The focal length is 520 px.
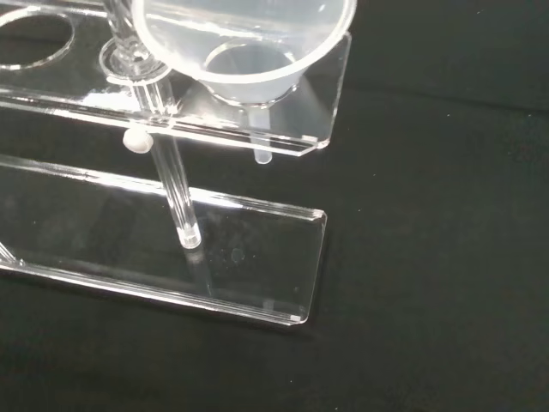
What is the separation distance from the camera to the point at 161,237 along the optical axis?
412 mm

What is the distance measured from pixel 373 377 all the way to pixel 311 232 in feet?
0.389

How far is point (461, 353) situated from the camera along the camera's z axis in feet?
1.184

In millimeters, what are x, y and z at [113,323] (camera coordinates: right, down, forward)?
(-116, 82, 373)

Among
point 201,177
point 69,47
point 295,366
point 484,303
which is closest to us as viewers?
point 69,47

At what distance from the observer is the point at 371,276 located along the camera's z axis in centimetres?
39.3

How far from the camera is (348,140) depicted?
47.0 centimetres

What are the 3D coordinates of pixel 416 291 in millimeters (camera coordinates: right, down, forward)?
(102, 62, 386)

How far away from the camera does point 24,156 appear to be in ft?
1.510

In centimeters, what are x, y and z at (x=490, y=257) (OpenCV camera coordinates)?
(16.2, 3.9, 40.2)

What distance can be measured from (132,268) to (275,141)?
0.216 metres

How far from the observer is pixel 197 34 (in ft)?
0.765

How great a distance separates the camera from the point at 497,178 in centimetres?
44.5

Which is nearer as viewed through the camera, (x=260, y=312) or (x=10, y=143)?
(x=260, y=312)

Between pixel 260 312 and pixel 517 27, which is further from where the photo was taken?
pixel 517 27

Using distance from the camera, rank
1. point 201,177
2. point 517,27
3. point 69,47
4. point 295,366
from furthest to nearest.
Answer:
point 517,27 > point 201,177 > point 295,366 > point 69,47

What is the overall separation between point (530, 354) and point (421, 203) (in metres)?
0.136

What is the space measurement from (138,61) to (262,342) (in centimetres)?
20.8

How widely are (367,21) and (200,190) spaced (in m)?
0.277

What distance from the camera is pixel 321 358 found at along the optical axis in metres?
0.359

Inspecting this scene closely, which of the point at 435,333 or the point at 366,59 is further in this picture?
the point at 366,59

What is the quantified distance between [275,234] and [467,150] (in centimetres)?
18.9

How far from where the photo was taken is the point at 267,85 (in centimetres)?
21.0
